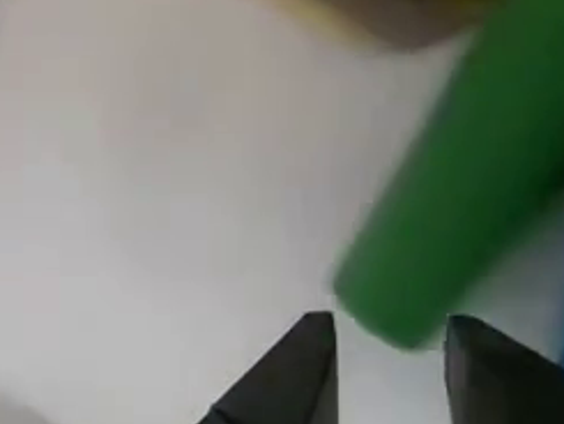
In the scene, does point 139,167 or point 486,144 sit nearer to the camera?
point 486,144

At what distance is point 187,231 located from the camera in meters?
0.21

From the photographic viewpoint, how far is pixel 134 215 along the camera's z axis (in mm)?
218

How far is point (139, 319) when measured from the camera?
21.8 centimetres

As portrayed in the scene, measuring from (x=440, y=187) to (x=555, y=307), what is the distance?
40 millimetres

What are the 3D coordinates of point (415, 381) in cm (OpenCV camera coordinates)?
(3.3, 4.2, 18.2)

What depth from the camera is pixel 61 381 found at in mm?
230

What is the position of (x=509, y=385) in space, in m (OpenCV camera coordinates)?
(0.024, 0.019, 0.078)

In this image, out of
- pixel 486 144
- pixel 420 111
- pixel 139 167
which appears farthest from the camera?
pixel 139 167

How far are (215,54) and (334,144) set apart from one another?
0.04m

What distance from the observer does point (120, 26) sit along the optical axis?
22.0 cm

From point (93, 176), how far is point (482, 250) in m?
0.12

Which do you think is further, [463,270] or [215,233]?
[215,233]

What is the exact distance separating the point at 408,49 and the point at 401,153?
0.083ft

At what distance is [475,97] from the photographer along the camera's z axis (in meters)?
0.15

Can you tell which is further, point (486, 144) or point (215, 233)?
point (215, 233)

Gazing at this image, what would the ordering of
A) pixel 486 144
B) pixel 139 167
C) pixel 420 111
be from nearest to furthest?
pixel 486 144
pixel 420 111
pixel 139 167

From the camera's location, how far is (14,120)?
0.777 ft

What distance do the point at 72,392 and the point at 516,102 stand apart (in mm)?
156

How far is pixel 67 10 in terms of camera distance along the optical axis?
227 mm

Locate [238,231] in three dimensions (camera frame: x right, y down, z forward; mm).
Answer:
(-11, 5, 204)

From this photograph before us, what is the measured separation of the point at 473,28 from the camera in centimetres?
17.5

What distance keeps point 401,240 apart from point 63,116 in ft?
0.39
